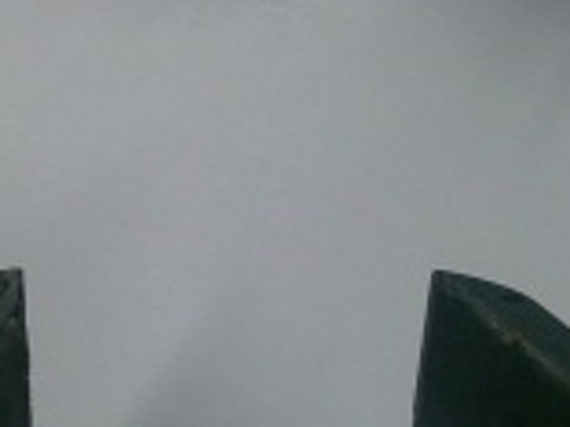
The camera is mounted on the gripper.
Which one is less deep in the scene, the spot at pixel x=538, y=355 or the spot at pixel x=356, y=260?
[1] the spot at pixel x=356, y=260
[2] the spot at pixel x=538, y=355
2
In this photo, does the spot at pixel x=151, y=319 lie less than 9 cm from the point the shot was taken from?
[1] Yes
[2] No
2
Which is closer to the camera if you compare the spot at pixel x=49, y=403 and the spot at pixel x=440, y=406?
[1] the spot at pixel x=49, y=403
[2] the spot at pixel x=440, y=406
2
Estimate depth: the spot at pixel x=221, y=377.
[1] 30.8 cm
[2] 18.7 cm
2
